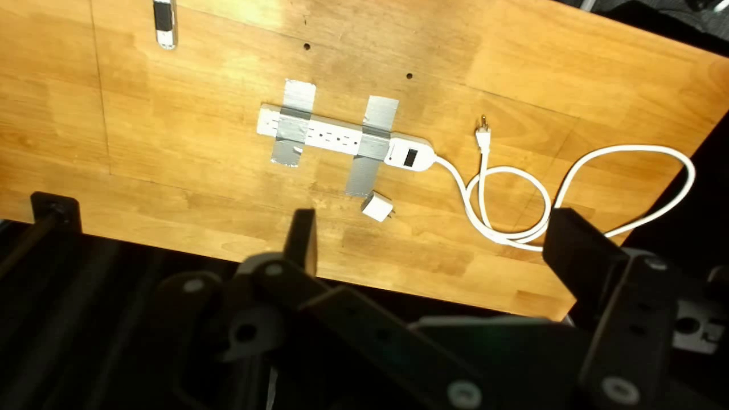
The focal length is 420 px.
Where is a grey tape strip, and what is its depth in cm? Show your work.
Position in the image: (299, 91)
Endpoints: (285, 165), (301, 81)
Apparent span = sqrt((301 - 285)^2 + (165 - 81)^2) = 86 px
Physical span ≈ 14.3 cm
Depth = focal length * physical span / apparent span = 420 * 14.3 / 86 = 69.8 cm
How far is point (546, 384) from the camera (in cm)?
7.8
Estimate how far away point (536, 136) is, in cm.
70.9
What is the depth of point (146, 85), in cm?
66.3
